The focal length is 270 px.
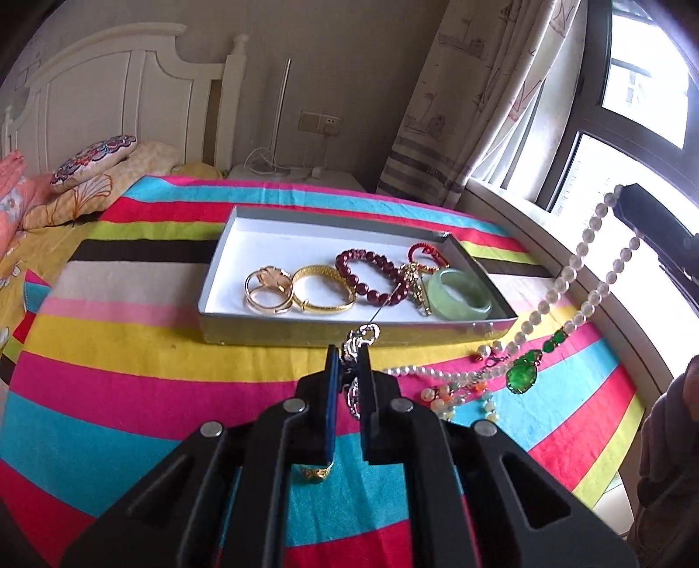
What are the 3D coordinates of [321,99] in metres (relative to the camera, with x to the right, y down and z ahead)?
(-0.109, -0.763, 0.900)

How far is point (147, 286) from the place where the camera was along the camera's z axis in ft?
0.651

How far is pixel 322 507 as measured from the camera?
111mm

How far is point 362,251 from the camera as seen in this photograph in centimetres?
29.3

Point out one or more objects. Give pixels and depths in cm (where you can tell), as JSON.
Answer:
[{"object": "green pendant", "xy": [522, 376]}, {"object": "striped blanket", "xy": [131, 350], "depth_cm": 14.8}, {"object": "silver chain", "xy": [361, 339]}, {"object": "grey tray", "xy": [306, 330], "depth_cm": 18.1}, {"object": "gold bangle", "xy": [323, 293]}, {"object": "jade bangle", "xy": [459, 295]}]

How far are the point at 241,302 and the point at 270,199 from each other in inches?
9.27

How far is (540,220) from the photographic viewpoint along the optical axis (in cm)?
55.4

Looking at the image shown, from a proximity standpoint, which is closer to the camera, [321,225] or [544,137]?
[321,225]

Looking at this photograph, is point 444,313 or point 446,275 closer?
point 444,313

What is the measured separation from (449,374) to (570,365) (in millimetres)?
211

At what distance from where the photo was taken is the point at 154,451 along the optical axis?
105 mm

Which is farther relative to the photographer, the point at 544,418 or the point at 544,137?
the point at 544,137

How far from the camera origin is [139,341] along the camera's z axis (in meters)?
0.156

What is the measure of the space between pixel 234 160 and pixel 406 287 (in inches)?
40.03

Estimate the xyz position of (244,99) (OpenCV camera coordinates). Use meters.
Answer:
(-0.408, -0.740, 0.812)

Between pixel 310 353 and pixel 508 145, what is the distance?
0.879 metres

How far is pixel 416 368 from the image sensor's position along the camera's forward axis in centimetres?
20.1

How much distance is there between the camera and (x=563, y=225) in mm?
687
